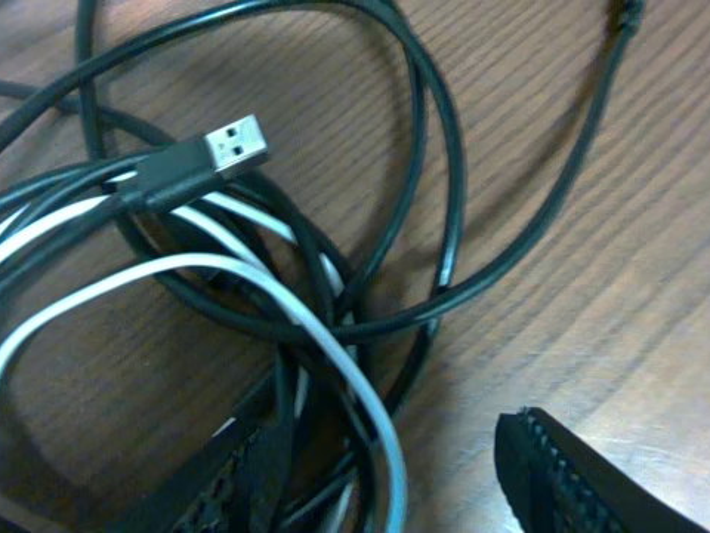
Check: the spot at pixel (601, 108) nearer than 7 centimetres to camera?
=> No
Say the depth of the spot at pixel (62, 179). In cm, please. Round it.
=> 12 centimetres
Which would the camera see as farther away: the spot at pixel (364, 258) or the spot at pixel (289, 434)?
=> The spot at pixel (364, 258)
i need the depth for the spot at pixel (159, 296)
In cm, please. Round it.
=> 13 centimetres
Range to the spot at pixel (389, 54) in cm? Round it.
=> 15 centimetres
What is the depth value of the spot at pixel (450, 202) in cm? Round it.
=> 13 centimetres
